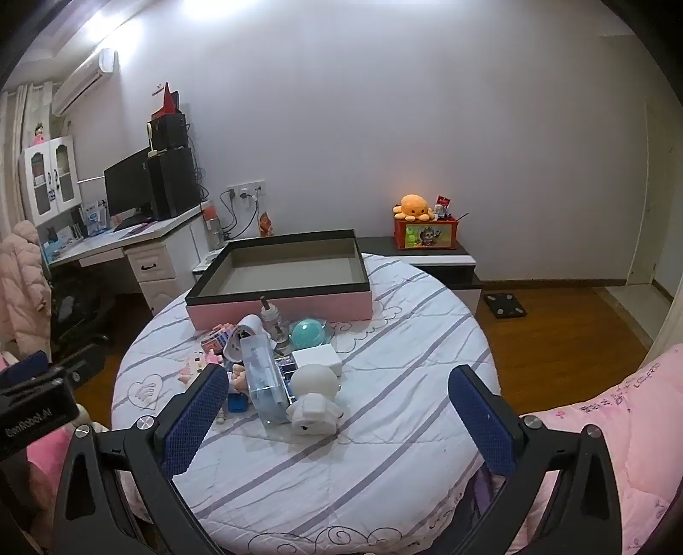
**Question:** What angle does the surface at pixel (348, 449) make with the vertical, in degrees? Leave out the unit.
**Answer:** 90

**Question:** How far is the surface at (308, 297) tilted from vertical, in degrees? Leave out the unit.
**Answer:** 6

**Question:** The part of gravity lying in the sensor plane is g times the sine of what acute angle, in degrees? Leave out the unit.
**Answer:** 62

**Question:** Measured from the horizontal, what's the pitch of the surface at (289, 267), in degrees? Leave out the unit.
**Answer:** 2

